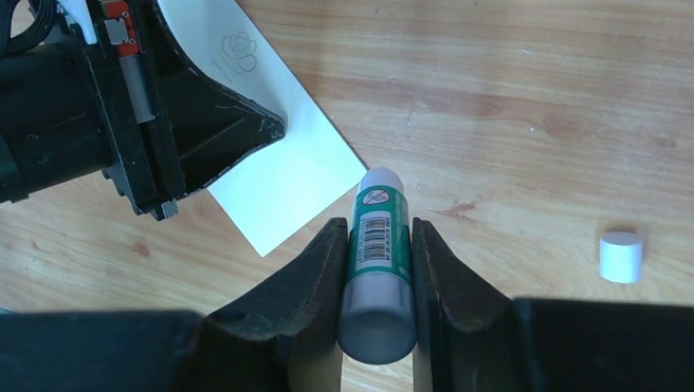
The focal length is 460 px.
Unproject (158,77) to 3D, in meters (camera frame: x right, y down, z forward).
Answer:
(-0.078, -0.049, 0.191)

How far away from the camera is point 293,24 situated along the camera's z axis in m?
0.271

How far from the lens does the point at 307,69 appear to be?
27.6cm

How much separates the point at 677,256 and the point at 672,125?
0.070m

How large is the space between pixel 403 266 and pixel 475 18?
0.165 metres

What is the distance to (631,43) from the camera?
20.5cm

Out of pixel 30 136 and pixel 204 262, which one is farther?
pixel 204 262

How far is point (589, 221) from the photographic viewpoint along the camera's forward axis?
9.38 inches

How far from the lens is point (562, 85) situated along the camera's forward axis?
0.731 ft

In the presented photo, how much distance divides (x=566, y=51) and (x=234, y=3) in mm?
197

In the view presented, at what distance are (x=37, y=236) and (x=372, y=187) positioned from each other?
0.401m

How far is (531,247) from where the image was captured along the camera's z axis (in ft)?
0.838

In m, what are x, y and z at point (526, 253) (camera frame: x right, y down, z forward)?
(0.104, 0.033, 0.257)

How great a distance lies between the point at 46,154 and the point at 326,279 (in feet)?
0.480

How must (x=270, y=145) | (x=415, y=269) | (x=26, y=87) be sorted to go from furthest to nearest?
(x=270, y=145)
(x=26, y=87)
(x=415, y=269)

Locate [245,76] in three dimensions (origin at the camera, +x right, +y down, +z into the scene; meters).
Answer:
(-0.065, -0.077, 0.294)

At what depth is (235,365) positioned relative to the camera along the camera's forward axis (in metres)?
0.048

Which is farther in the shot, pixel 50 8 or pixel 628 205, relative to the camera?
pixel 628 205

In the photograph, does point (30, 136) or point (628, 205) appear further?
point (628, 205)

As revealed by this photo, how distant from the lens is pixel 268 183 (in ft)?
1.027

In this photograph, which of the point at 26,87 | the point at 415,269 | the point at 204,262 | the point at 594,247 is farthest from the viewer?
the point at 204,262

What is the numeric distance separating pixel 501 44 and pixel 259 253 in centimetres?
21.5

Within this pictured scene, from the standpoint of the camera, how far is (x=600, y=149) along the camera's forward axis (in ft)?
0.738
